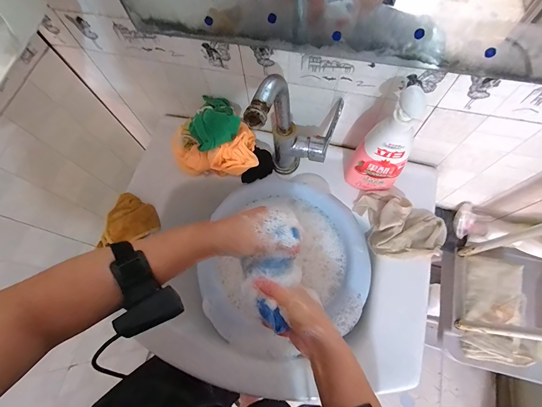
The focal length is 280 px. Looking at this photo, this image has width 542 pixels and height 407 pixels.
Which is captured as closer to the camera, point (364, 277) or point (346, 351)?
point (346, 351)

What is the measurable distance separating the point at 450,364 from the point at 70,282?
53.53 inches

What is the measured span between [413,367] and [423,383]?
0.904 metres

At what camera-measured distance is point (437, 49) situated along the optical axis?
0.333 meters

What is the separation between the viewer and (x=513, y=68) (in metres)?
0.333

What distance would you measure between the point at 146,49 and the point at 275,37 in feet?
0.750

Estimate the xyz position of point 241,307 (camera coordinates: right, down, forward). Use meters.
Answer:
(-0.050, 0.180, 0.490)

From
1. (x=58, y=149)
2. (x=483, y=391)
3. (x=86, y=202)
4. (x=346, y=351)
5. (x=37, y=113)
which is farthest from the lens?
(x=483, y=391)

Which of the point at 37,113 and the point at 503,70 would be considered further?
the point at 37,113

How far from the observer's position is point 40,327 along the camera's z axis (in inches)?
10.12

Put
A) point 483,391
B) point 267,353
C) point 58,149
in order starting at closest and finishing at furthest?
point 267,353
point 58,149
point 483,391

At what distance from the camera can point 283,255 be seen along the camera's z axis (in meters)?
0.381

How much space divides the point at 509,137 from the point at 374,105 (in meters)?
0.214

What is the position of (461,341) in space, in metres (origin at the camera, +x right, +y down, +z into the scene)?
(0.448, 0.324, 0.667)

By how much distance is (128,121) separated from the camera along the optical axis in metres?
0.666

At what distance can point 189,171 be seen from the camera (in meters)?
0.546

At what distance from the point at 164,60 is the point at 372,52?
331mm

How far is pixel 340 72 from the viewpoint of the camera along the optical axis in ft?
1.338

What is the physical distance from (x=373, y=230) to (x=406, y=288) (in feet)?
0.354

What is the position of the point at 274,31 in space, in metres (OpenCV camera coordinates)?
(0.005, -0.224, 0.369)

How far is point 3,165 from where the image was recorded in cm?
47.9

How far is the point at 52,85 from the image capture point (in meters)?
0.526

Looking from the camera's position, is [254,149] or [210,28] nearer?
[210,28]
